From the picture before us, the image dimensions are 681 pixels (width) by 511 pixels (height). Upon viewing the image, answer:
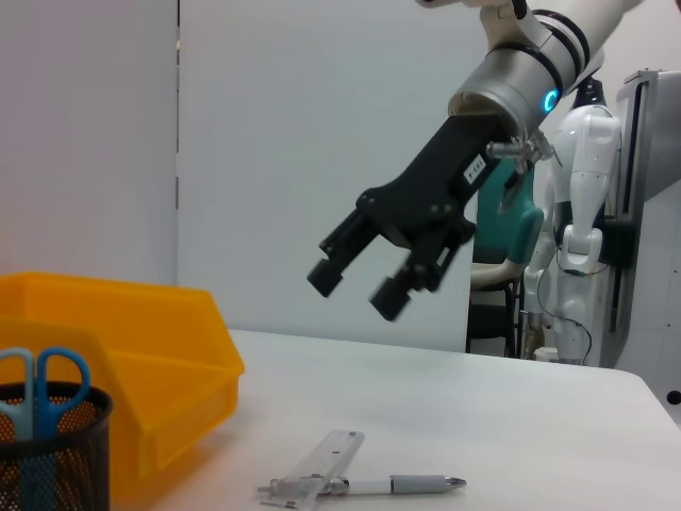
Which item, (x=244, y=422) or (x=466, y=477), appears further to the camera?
(x=244, y=422)

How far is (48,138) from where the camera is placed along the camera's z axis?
24.04 inches

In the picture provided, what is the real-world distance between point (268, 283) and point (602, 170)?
1.306m

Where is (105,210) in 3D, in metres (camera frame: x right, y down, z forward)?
(-0.249, -0.052, 0.715)

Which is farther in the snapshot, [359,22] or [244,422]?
[359,22]

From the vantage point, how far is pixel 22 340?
41.5 cm

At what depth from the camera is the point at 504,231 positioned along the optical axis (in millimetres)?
1781

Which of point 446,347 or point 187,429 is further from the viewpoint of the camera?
point 446,347

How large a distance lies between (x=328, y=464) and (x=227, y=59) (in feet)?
1.837

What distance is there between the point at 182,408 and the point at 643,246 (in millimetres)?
1814

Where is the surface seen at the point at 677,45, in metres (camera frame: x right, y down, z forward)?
(1.194, -0.739, 2.266)

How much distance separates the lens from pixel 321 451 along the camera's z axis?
19.82 inches

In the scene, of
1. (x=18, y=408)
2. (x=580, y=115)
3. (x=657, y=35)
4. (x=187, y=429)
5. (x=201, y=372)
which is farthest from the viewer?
(x=657, y=35)

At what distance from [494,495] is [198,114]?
0.607 metres

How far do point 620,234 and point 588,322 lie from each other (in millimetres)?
285

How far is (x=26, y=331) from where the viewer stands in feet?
1.352

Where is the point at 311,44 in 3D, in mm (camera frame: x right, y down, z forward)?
(-27, -266, 810)

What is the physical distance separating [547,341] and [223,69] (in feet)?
6.040

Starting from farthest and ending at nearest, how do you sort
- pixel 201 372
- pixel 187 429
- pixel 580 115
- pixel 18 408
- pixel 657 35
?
pixel 657 35 > pixel 580 115 > pixel 201 372 > pixel 187 429 > pixel 18 408

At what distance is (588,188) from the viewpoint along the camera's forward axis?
1.817 m

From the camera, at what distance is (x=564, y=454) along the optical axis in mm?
534

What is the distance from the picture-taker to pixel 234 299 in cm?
88.5

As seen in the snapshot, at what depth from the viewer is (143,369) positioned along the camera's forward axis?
0.534 m
